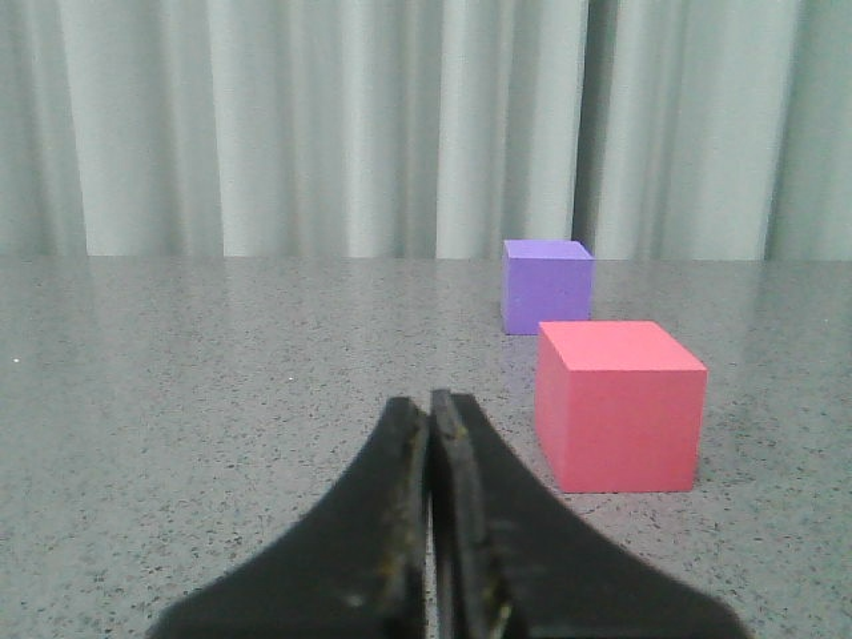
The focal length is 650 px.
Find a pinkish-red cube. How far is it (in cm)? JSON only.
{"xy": [619, 389], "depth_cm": 28.1}
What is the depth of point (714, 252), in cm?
73.0
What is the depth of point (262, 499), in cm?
28.9
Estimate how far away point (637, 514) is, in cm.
28.2
